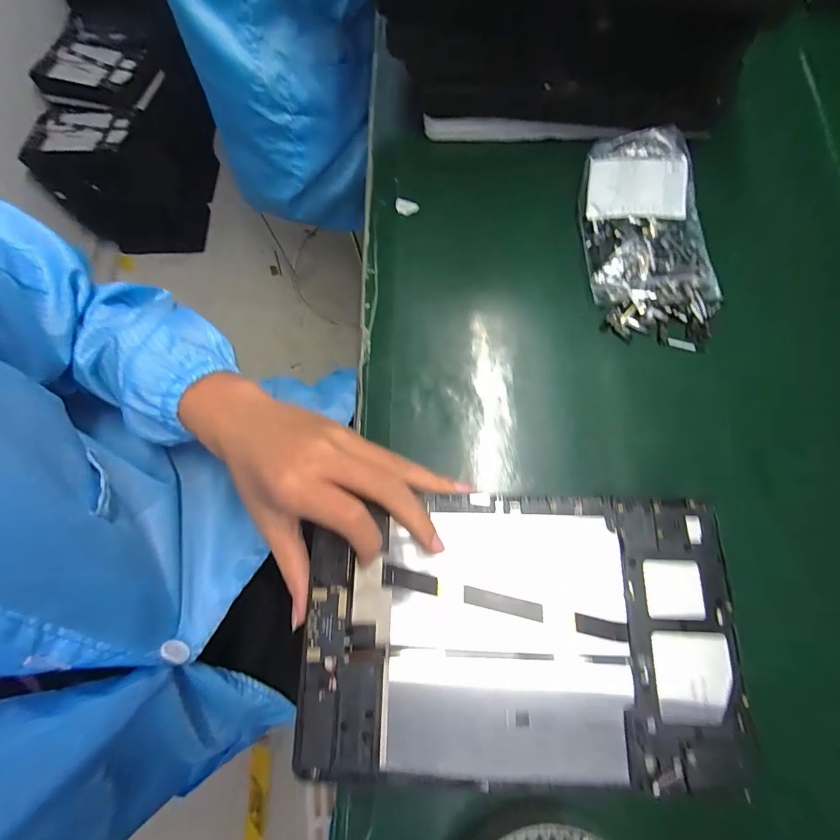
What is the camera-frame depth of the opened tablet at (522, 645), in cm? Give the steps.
Opposite edges: (305, 634), (739, 651)
Real size across the view ≈ 25.0 cm
Size in the image = √((739 - 305)² + (651 - 634)²) = 434 px
Focal length ≈ 410 px
Distance = focal length × real size / size in the image = 410 × 25.0 / 434 = 23.6 cm
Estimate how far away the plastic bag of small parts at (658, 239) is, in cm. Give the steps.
Opposite edges: (637, 131), (688, 352)
Real size across the view ≈ 17.2 cm
Size in the image = √((688 - 637)² + (352 - 131)²) = 227 px
Distance = focal length × real size / size in the image = 410 × 17.2 / 227 = 31.1 cm
